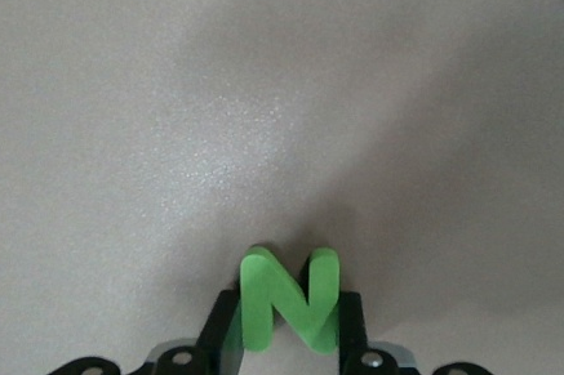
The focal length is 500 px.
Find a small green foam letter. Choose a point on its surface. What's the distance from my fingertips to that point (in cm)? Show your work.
Where the fingertips would meet: pixel (288, 334), depth ≈ 16.4 cm
Small green foam letter: pixel (269, 288), depth ≈ 15.0 cm
Forward = object depth - fingertip depth = 15.0 - 16.4 = -1.4 cm
Right of the fingertips ≈ -0.5 cm
Down from the fingertips ≈ -2.0 cm
Total distance = √(forward² + right² + down²) = √((-1.4)² + (-0.5)² + (-2.0)²) = 2.5 cm
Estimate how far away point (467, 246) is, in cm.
15.4
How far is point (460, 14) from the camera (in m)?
0.145
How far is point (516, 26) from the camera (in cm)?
14.4
